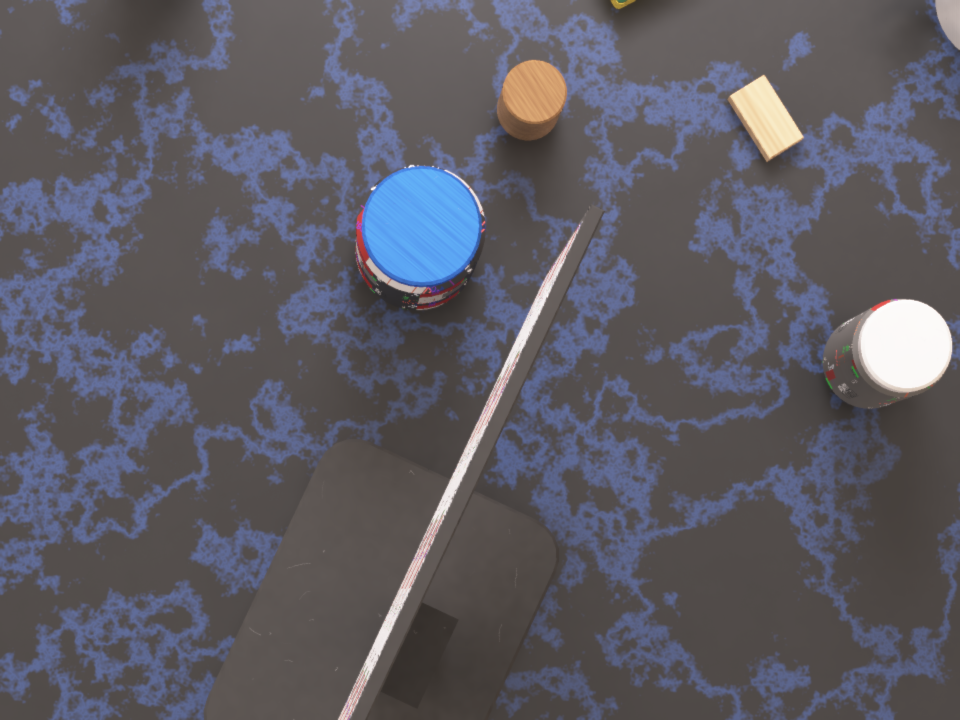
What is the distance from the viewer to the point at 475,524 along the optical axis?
2020mm

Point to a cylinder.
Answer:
(531, 100)

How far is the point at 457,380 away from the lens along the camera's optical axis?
2.037 metres

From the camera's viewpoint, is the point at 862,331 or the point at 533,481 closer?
the point at 862,331

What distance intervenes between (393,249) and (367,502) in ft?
0.651

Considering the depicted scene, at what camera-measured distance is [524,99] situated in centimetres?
197.8

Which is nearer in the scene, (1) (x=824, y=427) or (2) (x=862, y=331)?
(2) (x=862, y=331)

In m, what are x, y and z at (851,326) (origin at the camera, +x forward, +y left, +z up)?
(1.954, -0.234, 0.021)

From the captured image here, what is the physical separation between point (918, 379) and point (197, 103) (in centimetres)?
50.8

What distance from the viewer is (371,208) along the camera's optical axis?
74.96 inches

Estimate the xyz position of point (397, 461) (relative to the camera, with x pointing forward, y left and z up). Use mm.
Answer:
(2021, 54, -66)

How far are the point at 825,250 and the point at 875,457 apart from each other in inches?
5.53

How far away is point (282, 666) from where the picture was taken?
2.008 metres

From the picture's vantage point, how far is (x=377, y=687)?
1.593 metres

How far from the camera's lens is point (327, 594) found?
201.2 cm

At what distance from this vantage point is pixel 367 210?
1.904 meters

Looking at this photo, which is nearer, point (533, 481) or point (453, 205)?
point (453, 205)

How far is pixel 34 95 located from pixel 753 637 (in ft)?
1.935
